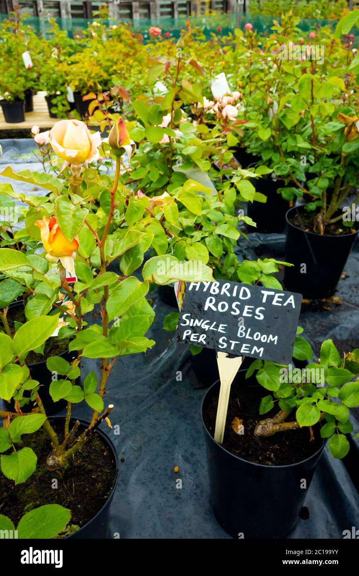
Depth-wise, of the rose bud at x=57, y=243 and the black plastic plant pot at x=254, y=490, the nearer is the rose bud.
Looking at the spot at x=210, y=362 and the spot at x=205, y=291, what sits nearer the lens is the spot at x=205, y=291.
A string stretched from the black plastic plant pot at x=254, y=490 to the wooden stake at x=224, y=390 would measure 17 centimetres.
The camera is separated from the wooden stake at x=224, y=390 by 87 centimetres.
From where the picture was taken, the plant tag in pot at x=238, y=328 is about 82 centimetres away.
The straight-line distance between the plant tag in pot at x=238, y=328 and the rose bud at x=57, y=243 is 32 centimetres.
